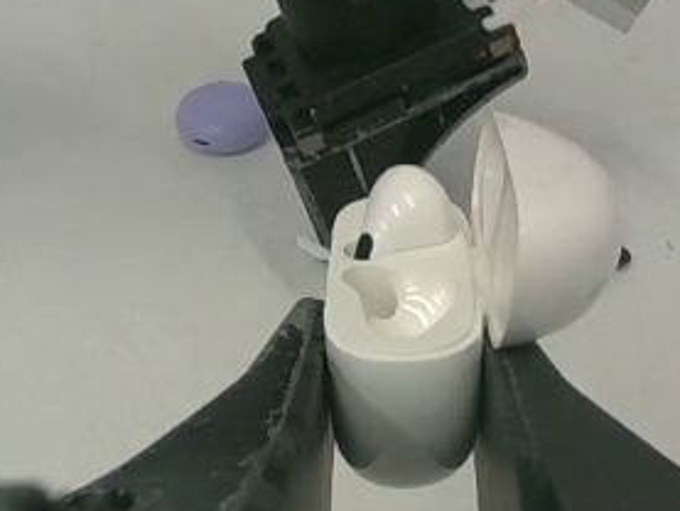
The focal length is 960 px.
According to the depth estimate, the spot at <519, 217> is 11.4 cm from the camera.
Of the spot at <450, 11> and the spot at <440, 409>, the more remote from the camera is the spot at <450, 11>.
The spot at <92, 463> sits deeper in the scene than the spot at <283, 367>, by 24.6 cm.
